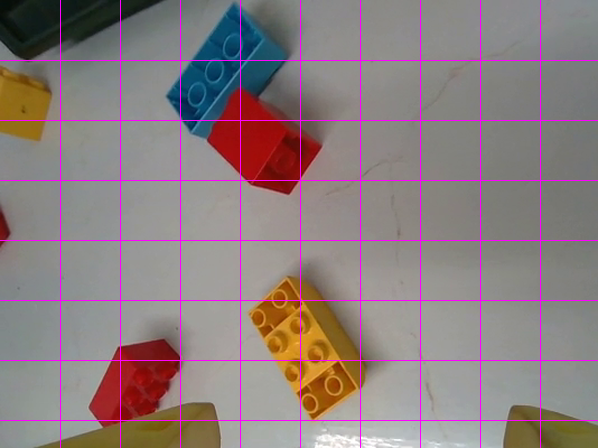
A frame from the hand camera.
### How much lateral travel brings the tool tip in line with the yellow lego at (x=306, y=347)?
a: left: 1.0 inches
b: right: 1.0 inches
a

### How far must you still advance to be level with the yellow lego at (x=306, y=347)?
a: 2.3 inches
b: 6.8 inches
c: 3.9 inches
c

